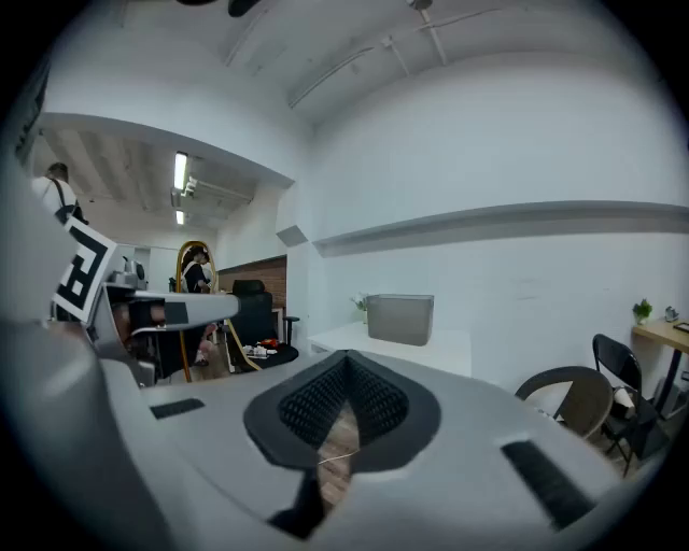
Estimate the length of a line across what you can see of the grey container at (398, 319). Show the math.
Physical size ~ 32.5 cm
Edge pixels: (368, 320), (431, 320)
Size in the image = 431 - 368 = 63 px
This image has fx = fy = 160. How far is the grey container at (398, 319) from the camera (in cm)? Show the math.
Depth = focal length * physical size / size in the image = 160 * 32.5 / 63 = 82.5 cm
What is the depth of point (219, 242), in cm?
471.2
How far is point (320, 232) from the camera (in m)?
1.482
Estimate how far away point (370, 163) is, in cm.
118.4
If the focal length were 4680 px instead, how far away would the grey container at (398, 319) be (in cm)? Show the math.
Depth = focal length * physical size / size in the image = 4680 * 32.5 / 63 = 2414.3 cm
